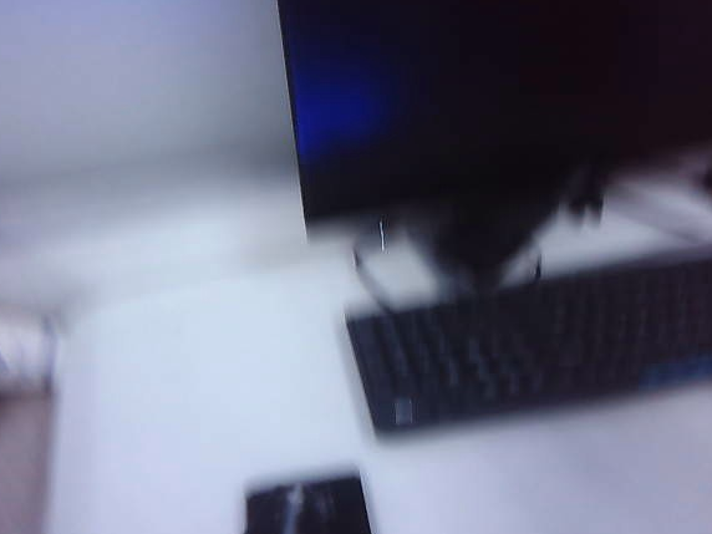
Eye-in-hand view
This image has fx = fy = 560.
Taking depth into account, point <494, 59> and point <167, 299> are 38 cm apart.
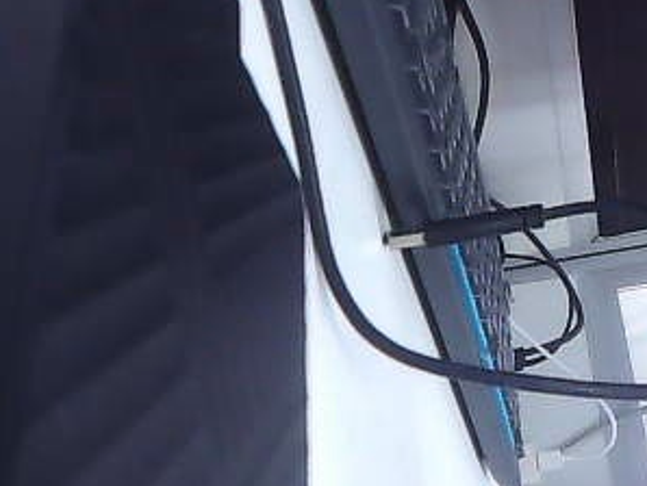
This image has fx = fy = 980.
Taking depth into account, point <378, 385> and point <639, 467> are 60 cm apart.
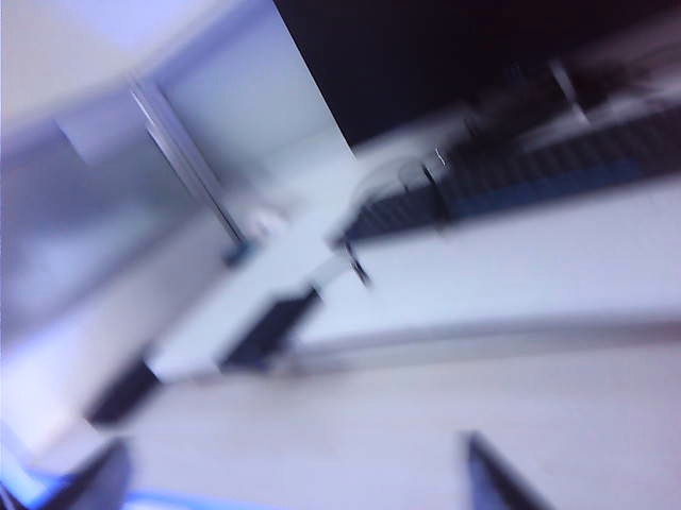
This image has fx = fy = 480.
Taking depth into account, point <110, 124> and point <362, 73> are 55 cm apart.
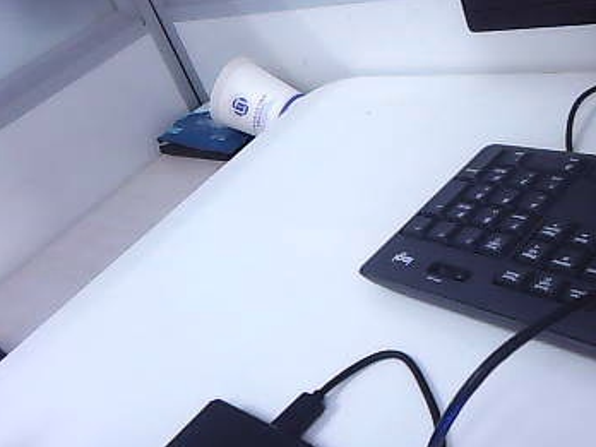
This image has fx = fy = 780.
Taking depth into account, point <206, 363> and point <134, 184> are 43 cm apart.
